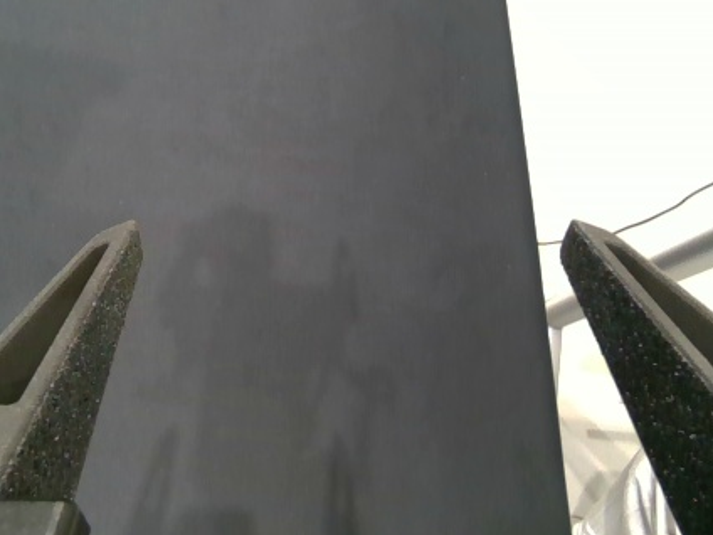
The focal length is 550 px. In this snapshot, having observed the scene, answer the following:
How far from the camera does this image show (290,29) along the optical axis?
1.467ft

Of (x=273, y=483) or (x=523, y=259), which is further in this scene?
(x=523, y=259)

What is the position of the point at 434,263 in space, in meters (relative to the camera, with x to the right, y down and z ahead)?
(0.055, -0.003, 0.404)

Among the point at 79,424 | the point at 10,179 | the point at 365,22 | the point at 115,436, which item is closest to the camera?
the point at 79,424

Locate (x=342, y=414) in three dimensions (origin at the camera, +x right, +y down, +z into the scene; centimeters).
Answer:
(-1.0, 9.3, 34.7)

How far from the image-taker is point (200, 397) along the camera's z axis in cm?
32.6

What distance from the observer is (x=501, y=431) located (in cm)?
37.3

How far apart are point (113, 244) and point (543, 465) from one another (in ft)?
1.132

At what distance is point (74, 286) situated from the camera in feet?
0.312

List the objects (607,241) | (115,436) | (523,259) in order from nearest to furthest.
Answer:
1. (607,241)
2. (115,436)
3. (523,259)

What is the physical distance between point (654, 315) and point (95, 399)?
98 mm

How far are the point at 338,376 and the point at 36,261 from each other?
0.674 ft

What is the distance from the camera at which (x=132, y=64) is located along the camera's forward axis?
1.293 feet

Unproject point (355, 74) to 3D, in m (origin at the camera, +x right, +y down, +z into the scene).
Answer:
(-0.002, -0.158, 0.449)

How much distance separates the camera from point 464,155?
44.9 centimetres

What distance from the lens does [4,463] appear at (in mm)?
64

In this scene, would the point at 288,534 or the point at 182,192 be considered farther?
the point at 182,192

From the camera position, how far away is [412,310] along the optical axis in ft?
1.266

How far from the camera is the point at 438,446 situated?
357 mm

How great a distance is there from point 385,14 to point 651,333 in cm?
45.2

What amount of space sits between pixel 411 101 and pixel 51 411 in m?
0.419

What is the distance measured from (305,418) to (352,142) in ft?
0.689

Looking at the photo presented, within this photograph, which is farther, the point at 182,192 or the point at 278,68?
the point at 278,68
